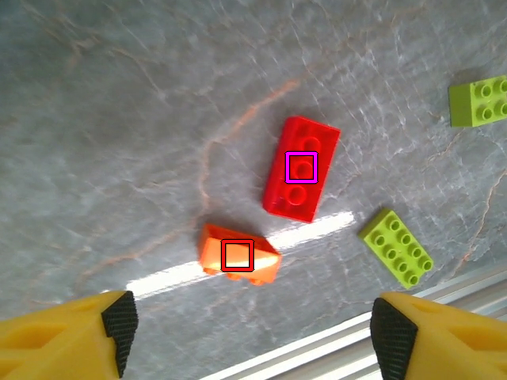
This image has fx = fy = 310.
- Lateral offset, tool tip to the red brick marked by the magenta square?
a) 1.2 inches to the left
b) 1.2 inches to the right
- b
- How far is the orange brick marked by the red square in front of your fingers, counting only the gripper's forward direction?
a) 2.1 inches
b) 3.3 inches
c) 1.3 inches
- b
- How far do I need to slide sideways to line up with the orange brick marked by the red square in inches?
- 0.4 inches to the left
